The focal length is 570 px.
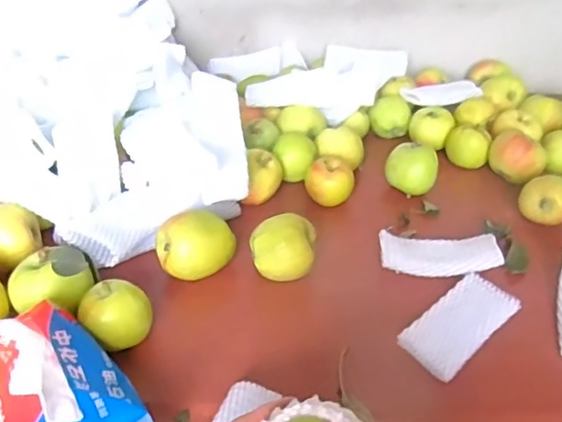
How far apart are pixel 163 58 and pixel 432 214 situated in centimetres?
40.7

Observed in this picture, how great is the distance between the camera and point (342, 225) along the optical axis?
66.1 centimetres

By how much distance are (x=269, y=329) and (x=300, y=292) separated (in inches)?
2.25

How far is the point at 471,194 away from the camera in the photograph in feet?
2.282

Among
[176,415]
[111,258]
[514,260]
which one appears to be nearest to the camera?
[176,415]

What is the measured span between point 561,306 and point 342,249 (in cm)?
22.2

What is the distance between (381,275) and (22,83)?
1.587ft

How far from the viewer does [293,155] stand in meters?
0.684

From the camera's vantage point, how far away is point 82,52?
2.469 feet

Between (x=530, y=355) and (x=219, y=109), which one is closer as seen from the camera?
(x=530, y=355)

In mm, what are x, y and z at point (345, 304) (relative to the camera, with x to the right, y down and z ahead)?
(63, 91, 563)

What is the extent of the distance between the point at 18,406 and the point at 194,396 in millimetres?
132

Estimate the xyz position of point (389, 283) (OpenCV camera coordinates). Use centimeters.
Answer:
(10.9, 7.2, 57.6)

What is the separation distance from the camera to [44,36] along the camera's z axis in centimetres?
79.6

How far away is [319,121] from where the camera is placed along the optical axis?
2.465 ft

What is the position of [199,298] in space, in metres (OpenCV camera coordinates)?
(-0.081, 0.087, 0.569)

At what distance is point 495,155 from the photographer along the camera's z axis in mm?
715

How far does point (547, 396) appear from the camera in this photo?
0.473 metres

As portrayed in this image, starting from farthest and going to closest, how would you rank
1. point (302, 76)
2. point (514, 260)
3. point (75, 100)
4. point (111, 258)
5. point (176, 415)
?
point (302, 76), point (75, 100), point (514, 260), point (111, 258), point (176, 415)

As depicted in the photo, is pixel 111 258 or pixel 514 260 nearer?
pixel 111 258

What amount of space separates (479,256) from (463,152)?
208 mm

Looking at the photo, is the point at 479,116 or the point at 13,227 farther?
the point at 479,116

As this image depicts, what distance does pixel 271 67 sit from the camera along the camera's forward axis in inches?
34.94
